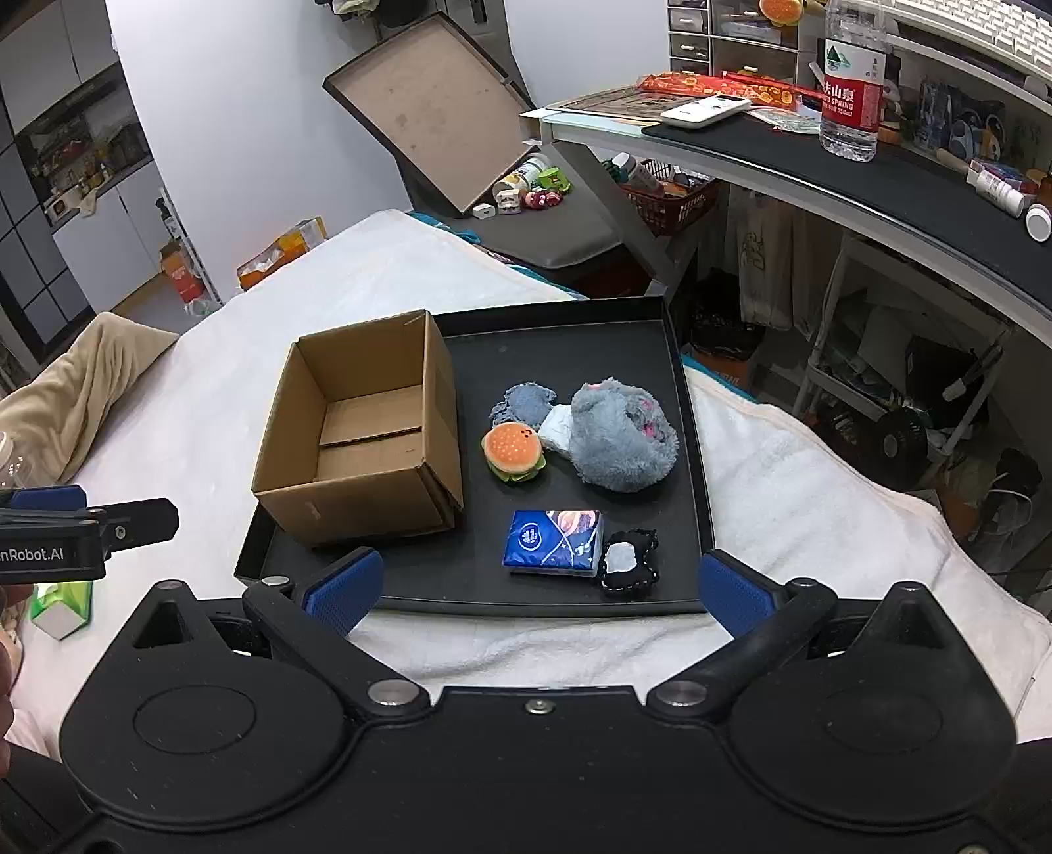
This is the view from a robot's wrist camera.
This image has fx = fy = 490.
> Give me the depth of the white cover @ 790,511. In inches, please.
14.9 in
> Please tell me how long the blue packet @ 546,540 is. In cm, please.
7.5 cm
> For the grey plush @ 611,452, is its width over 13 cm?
no
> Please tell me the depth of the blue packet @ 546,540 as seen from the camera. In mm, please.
377 mm
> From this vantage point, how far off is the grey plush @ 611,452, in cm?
38.2 cm
